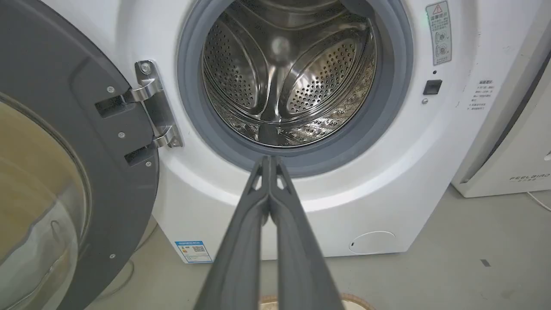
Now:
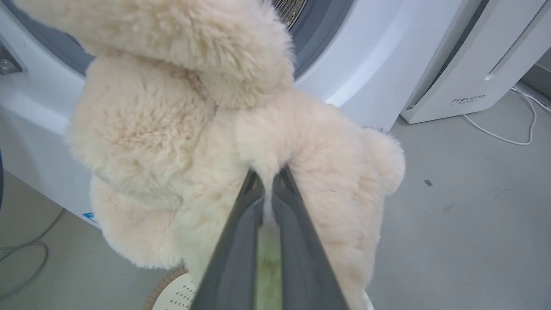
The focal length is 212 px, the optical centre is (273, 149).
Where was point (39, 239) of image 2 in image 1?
[130, 256]
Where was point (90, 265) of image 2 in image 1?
[167, 287]
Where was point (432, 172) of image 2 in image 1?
[490, 251]
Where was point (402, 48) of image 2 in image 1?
[438, 146]
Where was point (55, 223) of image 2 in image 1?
[146, 246]
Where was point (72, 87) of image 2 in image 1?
[206, 158]
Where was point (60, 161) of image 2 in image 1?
[181, 202]
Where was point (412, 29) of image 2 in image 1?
[445, 133]
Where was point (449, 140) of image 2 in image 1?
[510, 219]
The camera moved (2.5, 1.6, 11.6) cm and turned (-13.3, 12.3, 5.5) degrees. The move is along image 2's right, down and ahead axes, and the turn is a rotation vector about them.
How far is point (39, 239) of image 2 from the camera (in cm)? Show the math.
Same point in image 1: (130, 256)
Lens distortion: too large to triangulate
Depth by eye ≈ 47.0 cm
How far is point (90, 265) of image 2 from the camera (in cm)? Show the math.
Same point in image 1: (167, 287)
Lens distortion: too large to triangulate
Depth by eye ≈ 44.1 cm
